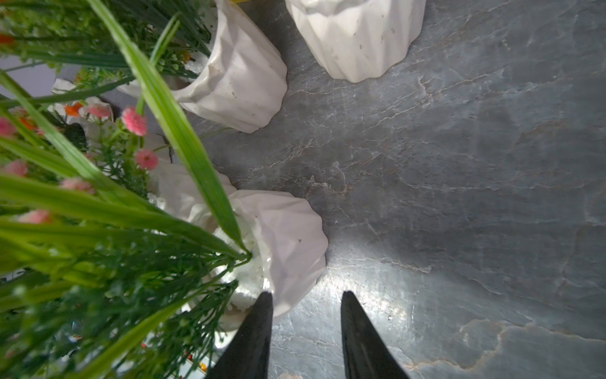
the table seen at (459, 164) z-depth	15 centimeters
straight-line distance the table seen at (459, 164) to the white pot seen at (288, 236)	13 centimeters
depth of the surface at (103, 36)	11 centimeters
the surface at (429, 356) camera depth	15 centimeters
